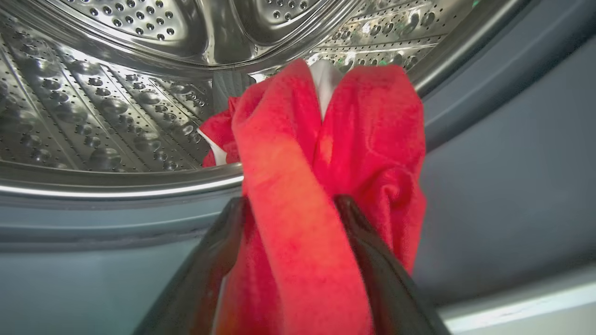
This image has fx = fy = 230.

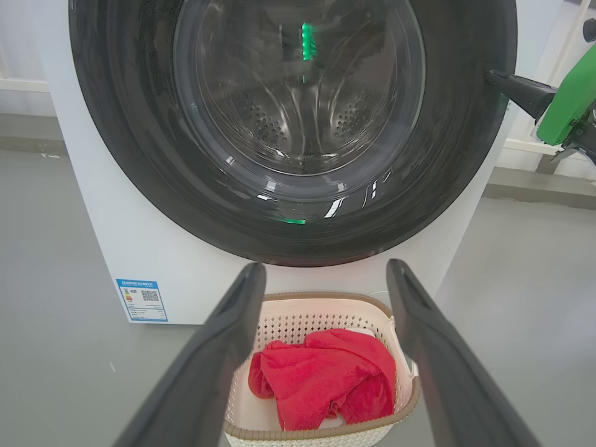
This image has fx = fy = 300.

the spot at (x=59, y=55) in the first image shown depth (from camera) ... 27.0 centimetres.
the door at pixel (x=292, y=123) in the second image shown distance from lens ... 44.7 centimetres.
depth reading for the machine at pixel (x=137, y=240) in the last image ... 51.5 centimetres.
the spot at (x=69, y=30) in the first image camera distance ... 28.0 centimetres.
